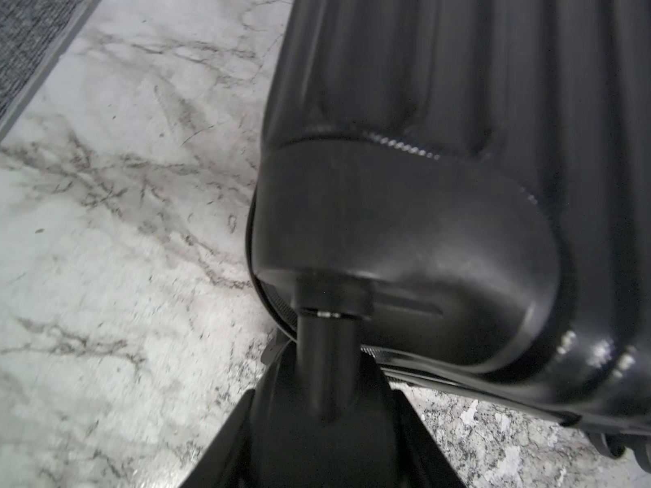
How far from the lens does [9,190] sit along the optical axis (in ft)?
0.73

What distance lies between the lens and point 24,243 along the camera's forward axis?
21.8 cm

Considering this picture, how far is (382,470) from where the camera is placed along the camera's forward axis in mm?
63

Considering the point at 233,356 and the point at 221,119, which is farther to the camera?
the point at 221,119

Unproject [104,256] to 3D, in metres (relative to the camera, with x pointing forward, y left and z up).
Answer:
(0.230, 0.193, -0.010)

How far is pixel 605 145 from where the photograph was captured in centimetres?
6.8

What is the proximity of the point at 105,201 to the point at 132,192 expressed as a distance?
0.02 metres

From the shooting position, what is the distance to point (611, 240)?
0.06 metres

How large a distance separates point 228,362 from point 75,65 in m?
0.30

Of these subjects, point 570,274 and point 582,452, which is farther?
point 582,452

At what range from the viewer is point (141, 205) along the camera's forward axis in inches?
9.67

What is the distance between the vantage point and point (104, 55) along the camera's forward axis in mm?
268

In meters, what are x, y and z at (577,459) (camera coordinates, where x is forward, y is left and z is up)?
(0.290, -0.262, -0.210)

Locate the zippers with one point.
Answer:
[432,374]

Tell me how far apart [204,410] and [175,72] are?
309 millimetres

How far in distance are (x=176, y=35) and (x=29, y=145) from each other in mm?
173

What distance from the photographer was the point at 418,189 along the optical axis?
59 millimetres

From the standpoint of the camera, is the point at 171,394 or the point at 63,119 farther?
the point at 63,119
